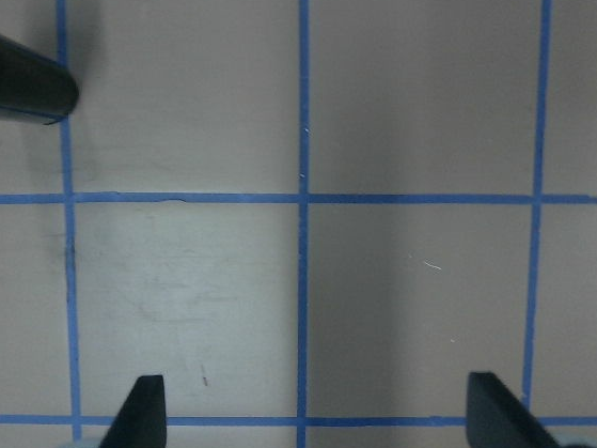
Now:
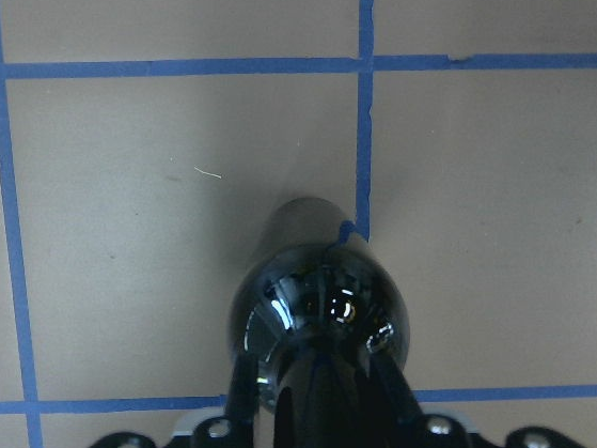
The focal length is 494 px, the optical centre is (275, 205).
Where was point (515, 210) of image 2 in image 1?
out of view
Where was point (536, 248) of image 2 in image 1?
out of view
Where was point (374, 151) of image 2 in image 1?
[540, 253]
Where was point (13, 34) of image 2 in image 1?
[316, 176]
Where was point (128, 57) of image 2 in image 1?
[387, 192]
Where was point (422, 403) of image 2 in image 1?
[567, 425]
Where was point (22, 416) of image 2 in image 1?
[295, 428]
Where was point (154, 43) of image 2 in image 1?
[404, 183]
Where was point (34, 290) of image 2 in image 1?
[311, 339]
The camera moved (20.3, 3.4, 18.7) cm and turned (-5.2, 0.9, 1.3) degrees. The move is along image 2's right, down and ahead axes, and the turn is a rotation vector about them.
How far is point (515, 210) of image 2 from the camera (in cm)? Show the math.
In image 1: out of view, so can't triangulate
Depth ≈ 34.5 cm
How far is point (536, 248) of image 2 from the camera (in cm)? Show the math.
In image 1: out of view, so can't triangulate
Depth ≈ 35.0 cm
